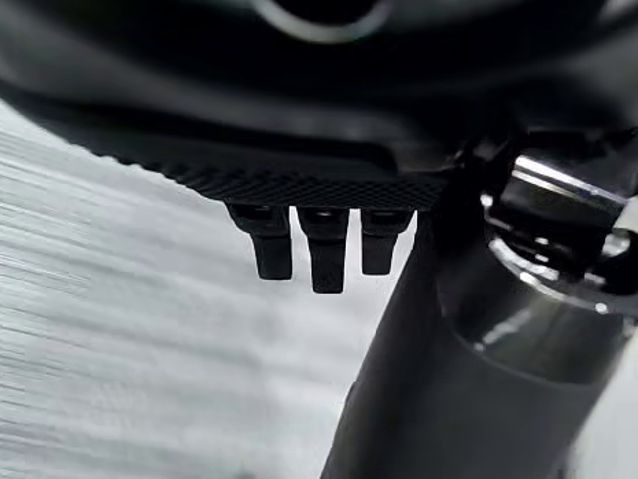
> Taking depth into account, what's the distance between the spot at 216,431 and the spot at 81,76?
Around 54.7 cm.
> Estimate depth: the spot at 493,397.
Around 6.1 cm.
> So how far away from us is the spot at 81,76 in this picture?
Around 5.7 cm.
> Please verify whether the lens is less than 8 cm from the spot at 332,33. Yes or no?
Yes.
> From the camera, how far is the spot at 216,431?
Around 52.5 cm.
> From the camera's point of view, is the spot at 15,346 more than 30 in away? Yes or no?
No.
